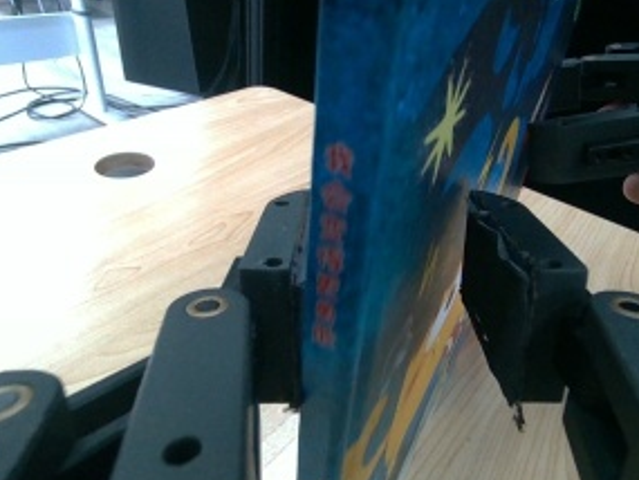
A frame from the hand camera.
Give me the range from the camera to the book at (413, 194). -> approximately 7.3 cm
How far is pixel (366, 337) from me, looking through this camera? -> approximately 7.6 cm
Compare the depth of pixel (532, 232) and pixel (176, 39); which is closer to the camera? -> pixel (532, 232)
